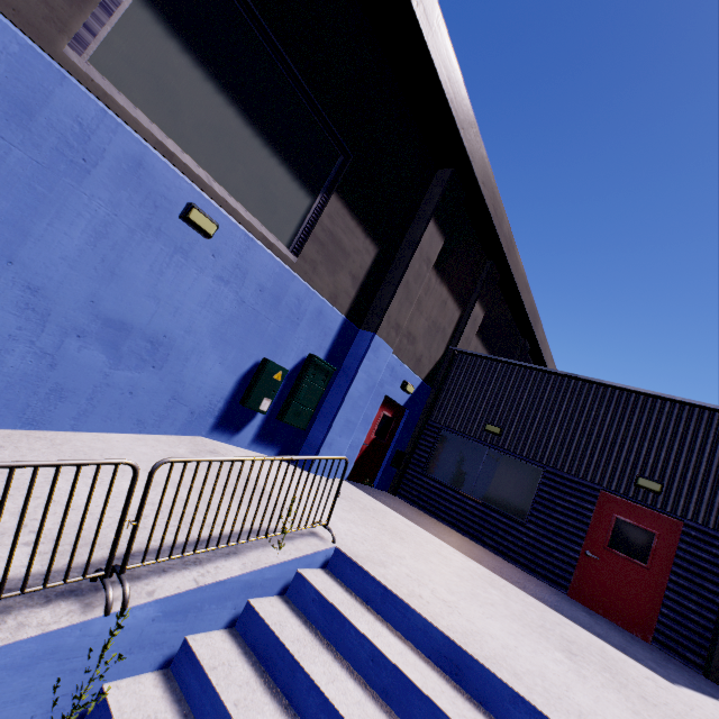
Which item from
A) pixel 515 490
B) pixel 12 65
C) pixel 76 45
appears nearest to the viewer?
pixel 12 65

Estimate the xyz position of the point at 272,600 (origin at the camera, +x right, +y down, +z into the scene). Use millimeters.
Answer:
(-842, 2330, 3477)

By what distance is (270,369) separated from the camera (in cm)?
694

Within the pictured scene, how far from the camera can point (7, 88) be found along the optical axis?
3.86 meters

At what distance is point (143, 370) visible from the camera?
215 inches

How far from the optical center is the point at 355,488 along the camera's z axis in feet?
29.3

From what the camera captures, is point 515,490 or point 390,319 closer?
point 390,319

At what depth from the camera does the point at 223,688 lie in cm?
259

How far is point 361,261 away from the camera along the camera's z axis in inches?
330

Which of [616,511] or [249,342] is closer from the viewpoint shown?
[249,342]

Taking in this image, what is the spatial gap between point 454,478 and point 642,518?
14.1 feet

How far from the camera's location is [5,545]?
2695 millimetres

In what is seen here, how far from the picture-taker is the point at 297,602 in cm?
358

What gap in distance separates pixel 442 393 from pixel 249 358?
6.87m

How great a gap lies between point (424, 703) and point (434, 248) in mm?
8987

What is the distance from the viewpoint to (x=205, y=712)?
253 centimetres

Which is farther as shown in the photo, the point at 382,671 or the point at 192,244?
the point at 192,244

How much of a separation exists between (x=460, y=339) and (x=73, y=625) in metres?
11.2

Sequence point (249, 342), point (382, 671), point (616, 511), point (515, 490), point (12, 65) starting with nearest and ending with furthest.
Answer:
1. point (382, 671)
2. point (12, 65)
3. point (249, 342)
4. point (616, 511)
5. point (515, 490)

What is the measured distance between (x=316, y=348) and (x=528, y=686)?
20.5ft

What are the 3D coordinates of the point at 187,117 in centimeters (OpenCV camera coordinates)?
(-253, -355, 527)

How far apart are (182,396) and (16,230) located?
2.98 metres

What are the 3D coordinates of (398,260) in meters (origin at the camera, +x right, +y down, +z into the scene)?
(0.99, -2.54, 9.17)
